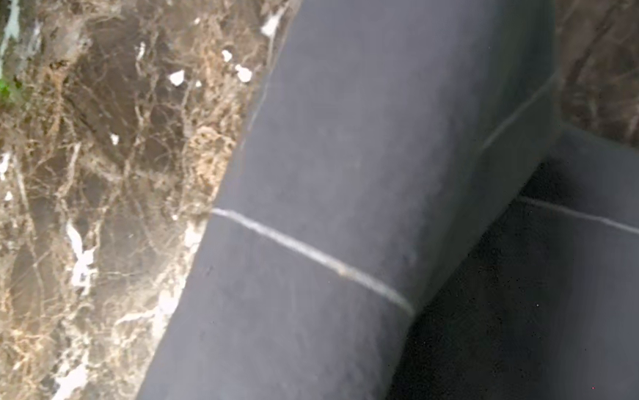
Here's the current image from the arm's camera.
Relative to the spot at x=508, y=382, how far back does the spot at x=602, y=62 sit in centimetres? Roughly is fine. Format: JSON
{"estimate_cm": 3}

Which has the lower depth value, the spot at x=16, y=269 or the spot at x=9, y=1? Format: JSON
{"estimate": "spot at x=16, y=269"}

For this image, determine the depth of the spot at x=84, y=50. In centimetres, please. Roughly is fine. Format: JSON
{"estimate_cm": 24}

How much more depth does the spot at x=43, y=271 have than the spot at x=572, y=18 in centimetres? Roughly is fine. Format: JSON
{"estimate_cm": 3}

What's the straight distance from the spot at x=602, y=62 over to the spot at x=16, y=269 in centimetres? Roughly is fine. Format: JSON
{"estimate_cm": 24}

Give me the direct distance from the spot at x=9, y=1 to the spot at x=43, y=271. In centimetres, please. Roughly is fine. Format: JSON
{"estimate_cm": 16}

